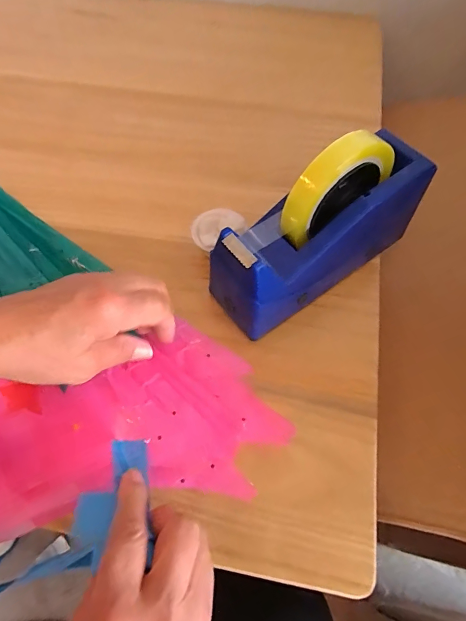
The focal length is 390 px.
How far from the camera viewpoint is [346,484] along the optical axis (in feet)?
0.952

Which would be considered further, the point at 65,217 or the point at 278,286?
the point at 65,217

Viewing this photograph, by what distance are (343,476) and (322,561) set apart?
2.30 inches

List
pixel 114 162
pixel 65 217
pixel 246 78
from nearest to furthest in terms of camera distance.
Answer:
pixel 65 217 → pixel 114 162 → pixel 246 78

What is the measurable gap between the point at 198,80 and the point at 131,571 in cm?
57.6

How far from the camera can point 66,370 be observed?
23.4cm

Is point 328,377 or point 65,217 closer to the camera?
point 328,377

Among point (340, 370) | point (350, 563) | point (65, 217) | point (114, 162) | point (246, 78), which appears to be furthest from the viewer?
point (246, 78)

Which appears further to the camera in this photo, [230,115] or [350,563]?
[230,115]

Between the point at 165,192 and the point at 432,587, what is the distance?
828 millimetres

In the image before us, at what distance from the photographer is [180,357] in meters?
0.319

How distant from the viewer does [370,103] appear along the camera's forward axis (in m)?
0.545

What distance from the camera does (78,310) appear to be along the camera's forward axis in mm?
231

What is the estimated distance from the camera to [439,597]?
0.705m

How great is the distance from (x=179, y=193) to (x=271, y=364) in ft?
0.778

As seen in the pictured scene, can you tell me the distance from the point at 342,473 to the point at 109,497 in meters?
0.169

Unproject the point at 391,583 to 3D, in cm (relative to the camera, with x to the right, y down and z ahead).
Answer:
(28.5, 49.0, 69.9)

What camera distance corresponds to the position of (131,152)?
0.481 meters

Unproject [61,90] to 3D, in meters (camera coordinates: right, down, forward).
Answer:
(-0.239, -0.306, 0.541)

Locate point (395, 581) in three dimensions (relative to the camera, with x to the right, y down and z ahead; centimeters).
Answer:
(29.4, 49.2, 70.6)

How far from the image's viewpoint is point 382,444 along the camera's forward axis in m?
0.379

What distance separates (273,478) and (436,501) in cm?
15.2

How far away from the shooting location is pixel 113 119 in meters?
0.510
